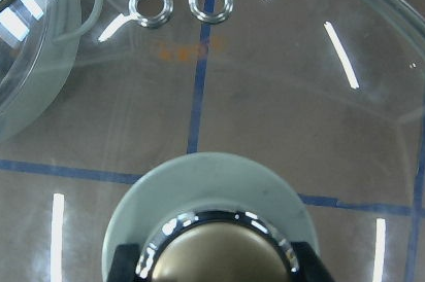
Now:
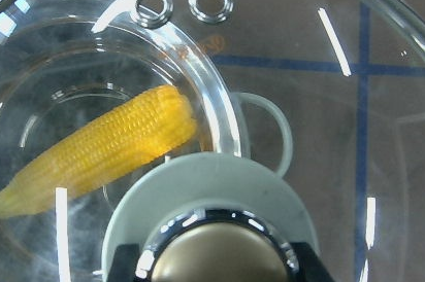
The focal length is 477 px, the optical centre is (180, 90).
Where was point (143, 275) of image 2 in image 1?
moved
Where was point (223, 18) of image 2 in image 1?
moved
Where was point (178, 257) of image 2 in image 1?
moved
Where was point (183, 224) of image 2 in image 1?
moved
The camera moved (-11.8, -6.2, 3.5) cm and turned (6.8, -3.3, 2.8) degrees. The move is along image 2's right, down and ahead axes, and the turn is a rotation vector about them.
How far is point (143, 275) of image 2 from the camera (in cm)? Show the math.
Match in image 1: it moved, so can't triangulate
Depth by eye: about 13.6 cm
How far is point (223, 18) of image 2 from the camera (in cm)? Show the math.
Match in image 1: it moved, so can't triangulate
Depth by eye: about 22.6 cm
